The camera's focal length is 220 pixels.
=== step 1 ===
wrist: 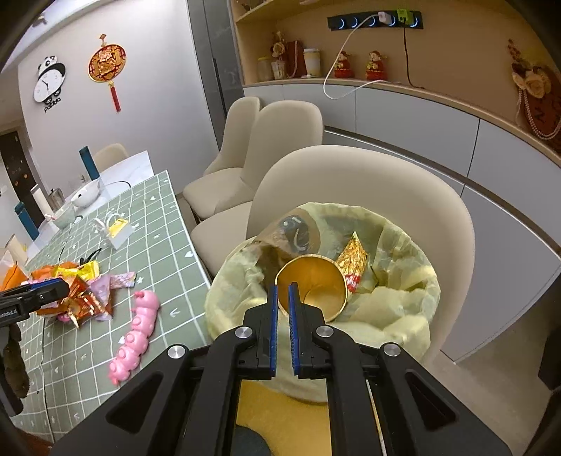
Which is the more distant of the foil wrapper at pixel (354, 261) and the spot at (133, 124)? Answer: the spot at (133, 124)
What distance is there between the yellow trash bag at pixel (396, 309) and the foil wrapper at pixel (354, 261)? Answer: 10.5 centimeters
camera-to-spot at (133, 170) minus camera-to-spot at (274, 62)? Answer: -17.3 centimeters
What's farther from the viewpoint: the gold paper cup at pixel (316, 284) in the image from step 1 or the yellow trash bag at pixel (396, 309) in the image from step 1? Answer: the gold paper cup
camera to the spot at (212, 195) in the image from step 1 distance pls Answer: 112.6 centimeters
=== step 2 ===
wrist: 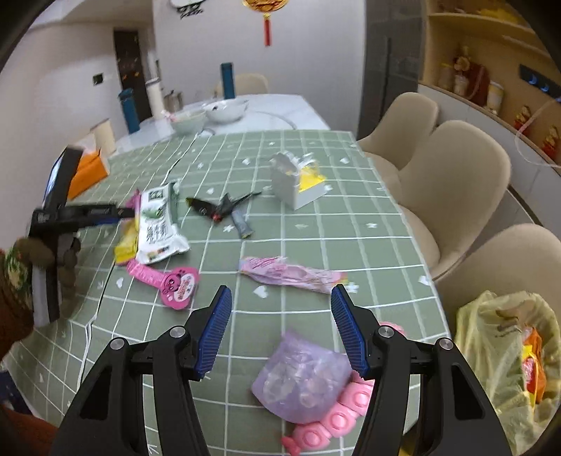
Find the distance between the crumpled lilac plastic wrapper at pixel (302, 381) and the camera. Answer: 16.0 centimeters
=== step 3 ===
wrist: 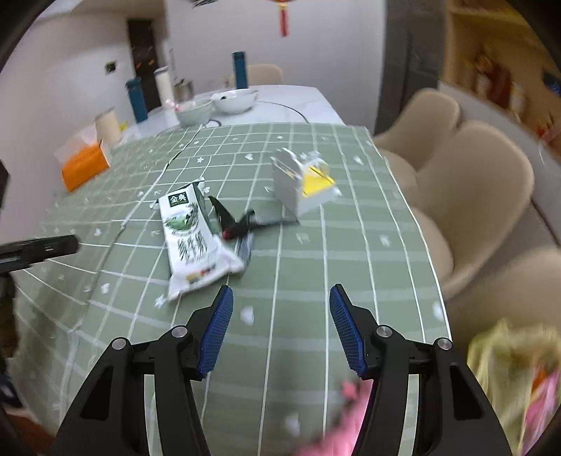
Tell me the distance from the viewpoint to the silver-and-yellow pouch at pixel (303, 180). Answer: 23.0 centimeters
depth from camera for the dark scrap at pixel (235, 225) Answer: 23.9 centimeters
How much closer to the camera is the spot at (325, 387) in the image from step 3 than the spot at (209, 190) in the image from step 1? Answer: 102.6 centimeters
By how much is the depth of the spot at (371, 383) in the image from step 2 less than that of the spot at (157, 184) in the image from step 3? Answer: 20.7 centimeters
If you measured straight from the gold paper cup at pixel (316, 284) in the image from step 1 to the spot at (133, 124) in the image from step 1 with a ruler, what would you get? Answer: 210.6 centimeters
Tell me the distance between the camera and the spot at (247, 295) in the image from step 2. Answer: 22.2 centimeters
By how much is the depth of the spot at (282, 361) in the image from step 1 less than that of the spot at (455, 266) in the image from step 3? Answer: 41.1 centimeters
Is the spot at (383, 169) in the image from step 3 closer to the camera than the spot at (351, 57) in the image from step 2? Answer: yes
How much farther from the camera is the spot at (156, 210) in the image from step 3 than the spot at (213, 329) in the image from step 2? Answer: 21.0 centimeters
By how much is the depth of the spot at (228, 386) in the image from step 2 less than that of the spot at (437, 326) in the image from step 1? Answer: 7.6 centimeters
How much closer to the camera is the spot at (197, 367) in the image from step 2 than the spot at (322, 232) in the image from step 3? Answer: 19.0 centimeters
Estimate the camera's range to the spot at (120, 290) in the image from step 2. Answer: 22.2 centimeters
